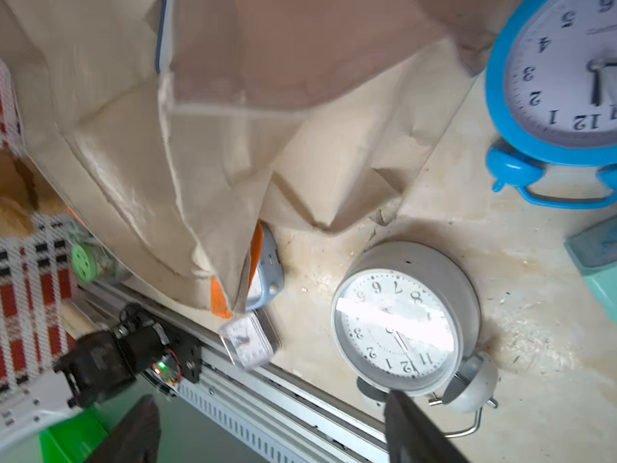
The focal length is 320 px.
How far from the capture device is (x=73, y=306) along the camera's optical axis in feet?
2.015

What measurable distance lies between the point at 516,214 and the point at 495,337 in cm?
9.3

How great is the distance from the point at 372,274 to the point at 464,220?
0.271 feet

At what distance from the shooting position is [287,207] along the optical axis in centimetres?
23.0

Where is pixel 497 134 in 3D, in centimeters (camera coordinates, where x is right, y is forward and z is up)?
(13.5, 25.6, 6.6)

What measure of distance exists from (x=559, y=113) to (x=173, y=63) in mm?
232

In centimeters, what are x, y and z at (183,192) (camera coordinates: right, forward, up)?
(-5.4, 13.3, 1.6)

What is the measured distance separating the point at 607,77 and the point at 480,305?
6.25 inches

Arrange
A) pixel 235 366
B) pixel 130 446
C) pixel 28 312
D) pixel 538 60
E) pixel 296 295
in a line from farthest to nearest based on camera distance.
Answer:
pixel 28 312 > pixel 235 366 > pixel 296 295 > pixel 538 60 > pixel 130 446

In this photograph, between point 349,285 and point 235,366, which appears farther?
point 235,366

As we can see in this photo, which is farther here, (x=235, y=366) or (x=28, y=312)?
(x=28, y=312)

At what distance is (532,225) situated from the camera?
0.837 ft

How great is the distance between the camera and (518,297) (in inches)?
10.50

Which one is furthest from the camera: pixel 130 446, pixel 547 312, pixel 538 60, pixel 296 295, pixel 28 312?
pixel 28 312

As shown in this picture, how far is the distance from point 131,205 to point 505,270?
0.331 m

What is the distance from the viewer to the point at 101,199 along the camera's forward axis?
28.8 centimetres

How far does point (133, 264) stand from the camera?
295 millimetres

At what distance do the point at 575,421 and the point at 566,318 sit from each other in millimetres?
73

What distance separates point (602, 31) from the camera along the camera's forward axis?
20.3 centimetres

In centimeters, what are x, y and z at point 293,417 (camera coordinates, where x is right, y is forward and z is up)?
(-2.1, 40.3, -21.8)

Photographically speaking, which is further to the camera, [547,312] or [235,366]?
[235,366]

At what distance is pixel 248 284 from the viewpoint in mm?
188

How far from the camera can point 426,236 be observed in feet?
0.957
